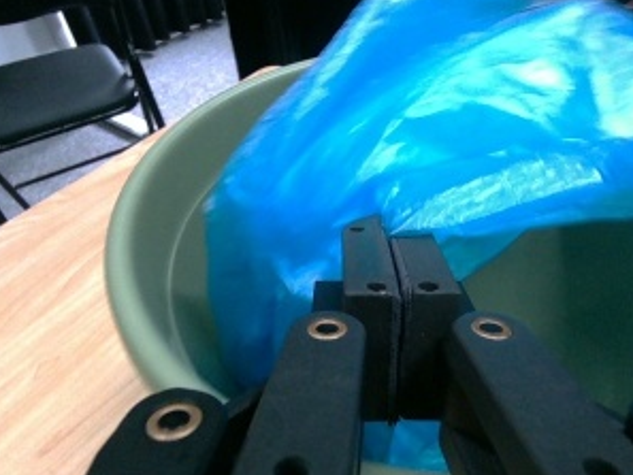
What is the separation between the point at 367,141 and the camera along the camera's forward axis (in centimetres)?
11.8

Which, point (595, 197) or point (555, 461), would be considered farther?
point (595, 197)

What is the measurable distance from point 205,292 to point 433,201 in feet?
0.385

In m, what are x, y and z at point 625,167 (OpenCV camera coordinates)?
(0.066, -0.015, 0.095)

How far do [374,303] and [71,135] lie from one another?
1.996m

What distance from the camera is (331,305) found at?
0.275 feet

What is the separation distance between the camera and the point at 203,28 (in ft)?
8.236

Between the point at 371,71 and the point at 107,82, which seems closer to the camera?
the point at 371,71

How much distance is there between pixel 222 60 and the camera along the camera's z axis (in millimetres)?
2193

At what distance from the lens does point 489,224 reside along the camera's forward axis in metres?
0.097

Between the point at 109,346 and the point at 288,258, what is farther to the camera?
the point at 109,346

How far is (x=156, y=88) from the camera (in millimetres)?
2042

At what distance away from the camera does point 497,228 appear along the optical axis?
0.096m

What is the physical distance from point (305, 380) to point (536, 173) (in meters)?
0.069

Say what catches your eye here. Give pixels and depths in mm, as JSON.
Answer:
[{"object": "bin", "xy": [133, 231], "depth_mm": 155}]

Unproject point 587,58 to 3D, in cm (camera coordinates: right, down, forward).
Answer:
(7.1, -4.7, 11.7)

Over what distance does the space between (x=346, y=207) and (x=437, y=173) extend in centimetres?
2.2

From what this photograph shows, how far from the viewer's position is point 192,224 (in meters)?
0.201
